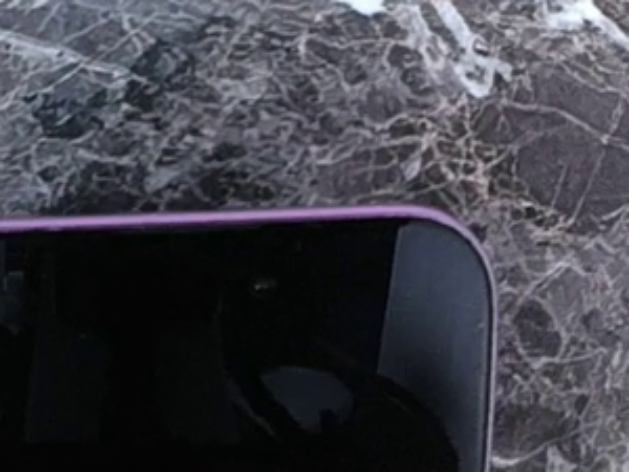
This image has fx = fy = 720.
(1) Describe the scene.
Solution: A device with a glossy black face and a thin purple-pink edge lies on a dark marble-patterned surface. Only its rounded corner and part of its face are in view, at the lower left. The surface is grey-brown with many pale veins and a few white patches near the top.
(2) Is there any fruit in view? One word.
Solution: No
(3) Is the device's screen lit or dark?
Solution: The screen is dark, with only reflections showing on it.
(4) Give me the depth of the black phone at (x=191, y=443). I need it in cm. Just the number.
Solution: 9.4
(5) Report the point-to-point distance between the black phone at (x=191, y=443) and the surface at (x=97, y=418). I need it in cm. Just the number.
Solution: 1.3
